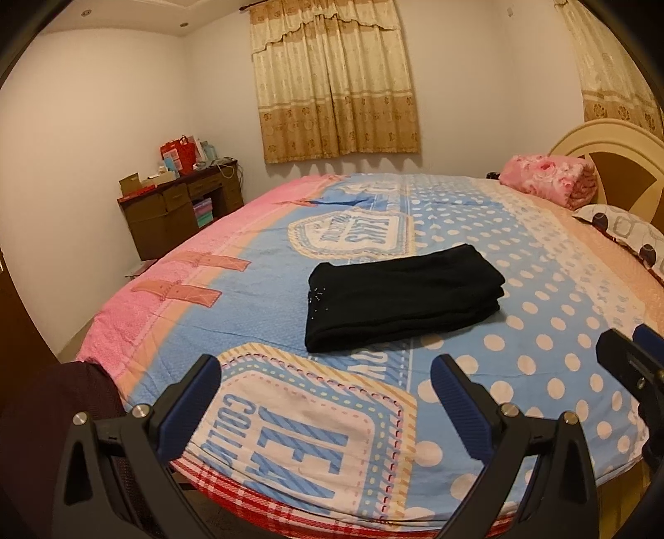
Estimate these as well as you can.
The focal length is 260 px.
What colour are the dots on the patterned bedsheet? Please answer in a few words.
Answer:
White or cream.
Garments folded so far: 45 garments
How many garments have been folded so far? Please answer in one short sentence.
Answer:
So far, 45 garments have been folded.
How far back from the lens is the cluttered brown desk near [179, 207]? Answer in m. Use a full sentence.
Answer:
The camera is separated from the cluttered brown desk near [179, 207] by 1.68 m.
Based on this photo, what's the distance between the cluttered brown desk near [179, 207] and point [284, 150]? Answer in m. Use a full sentence.
Answer:
Point [284, 150] lies at a distance from the cluttered brown desk near [179, 207] of about 1.14 m.
i need the depth for the black pants near [399, 297]
Answer in m. Use a full sentence.
Answer:
The camera depth at the black pants near [399, 297] is 0.34 m.
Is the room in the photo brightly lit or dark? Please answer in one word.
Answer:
Bright
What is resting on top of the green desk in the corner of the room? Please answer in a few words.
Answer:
The desk is brown, not green.
